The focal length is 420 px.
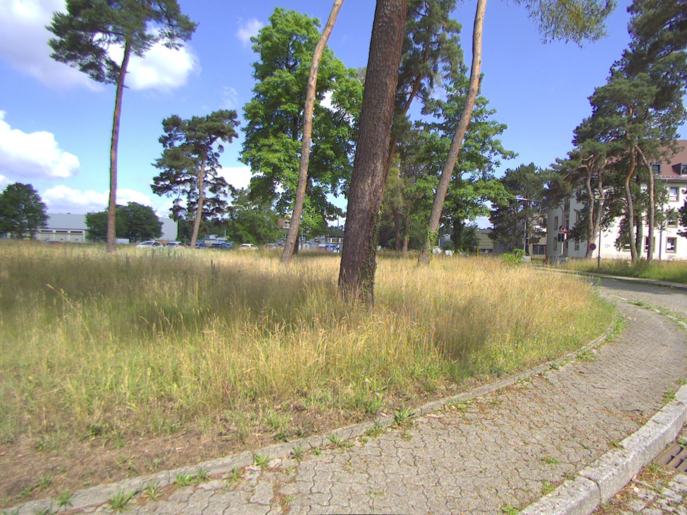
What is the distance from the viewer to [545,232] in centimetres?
7548

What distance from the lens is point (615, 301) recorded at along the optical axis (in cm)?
1161

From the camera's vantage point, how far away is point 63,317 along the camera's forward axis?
538 centimetres

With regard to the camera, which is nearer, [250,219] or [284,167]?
[284,167]

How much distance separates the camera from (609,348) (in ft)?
20.2

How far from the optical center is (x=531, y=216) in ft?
231

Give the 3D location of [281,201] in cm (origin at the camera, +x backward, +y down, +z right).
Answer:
(-3193, -404, -461)

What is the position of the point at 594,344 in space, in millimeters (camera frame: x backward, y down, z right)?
(-6238, 1277, 3819)

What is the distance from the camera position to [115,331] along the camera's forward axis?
16.2 ft

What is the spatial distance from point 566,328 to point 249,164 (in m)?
29.3

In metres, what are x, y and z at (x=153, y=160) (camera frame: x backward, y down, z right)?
(-36.44, -7.81, -15.97)

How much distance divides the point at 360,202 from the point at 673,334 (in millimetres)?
6081

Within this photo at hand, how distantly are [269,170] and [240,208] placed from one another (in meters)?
33.8

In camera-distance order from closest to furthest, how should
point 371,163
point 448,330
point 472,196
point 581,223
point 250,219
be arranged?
point 448,330 < point 371,163 < point 472,196 < point 581,223 < point 250,219

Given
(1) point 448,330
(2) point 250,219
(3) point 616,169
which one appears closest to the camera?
(1) point 448,330

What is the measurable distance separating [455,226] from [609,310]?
2184 centimetres

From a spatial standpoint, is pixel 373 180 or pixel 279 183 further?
pixel 279 183

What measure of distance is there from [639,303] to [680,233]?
60890 millimetres

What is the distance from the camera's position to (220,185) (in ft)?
141

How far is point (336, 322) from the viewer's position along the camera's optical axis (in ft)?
15.9

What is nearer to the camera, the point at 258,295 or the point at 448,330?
the point at 448,330

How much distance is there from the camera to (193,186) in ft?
137

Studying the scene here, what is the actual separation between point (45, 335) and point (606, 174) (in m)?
47.7
